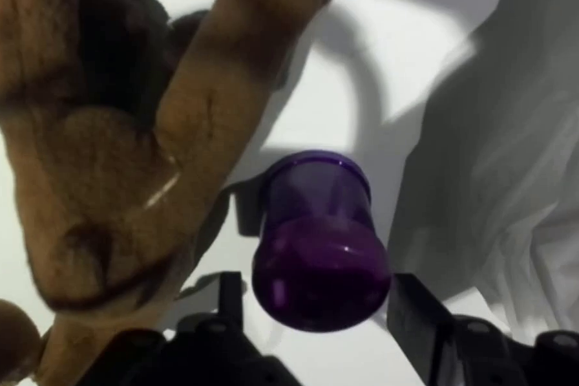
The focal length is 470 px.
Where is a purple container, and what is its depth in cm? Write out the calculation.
Position in the image: (320, 262)
Opposite edges: (254, 256), (374, 229)
Span in pixels = sqrt((374 - 254)^2 + (256 - 229)^2) = 123 px
Physical span: about 4.0 cm
Depth = focal length * physical span / span in pixels = 470 * 4.0 / 123 = 15.3 cm
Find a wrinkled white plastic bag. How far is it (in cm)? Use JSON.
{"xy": [526, 228], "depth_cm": 14.7}
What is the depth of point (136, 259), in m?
0.118
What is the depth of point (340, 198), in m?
0.166
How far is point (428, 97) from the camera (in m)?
0.171
